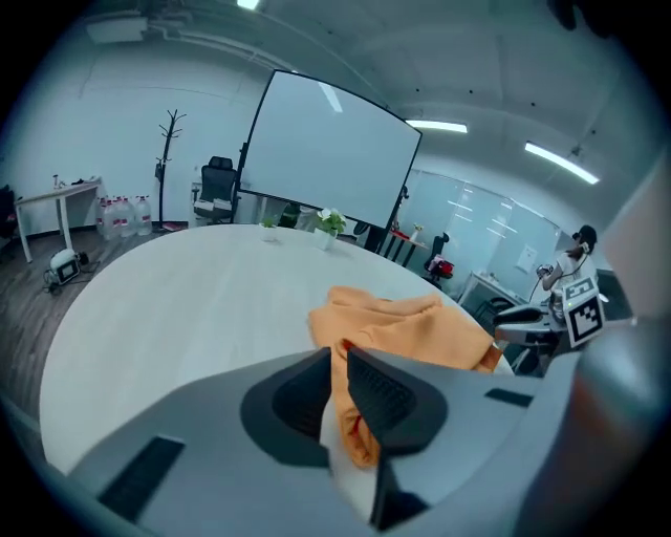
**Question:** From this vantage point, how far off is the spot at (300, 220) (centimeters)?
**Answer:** 149.1

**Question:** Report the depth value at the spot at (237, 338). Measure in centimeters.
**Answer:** 16.7

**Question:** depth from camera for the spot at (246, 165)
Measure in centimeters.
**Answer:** 84.6

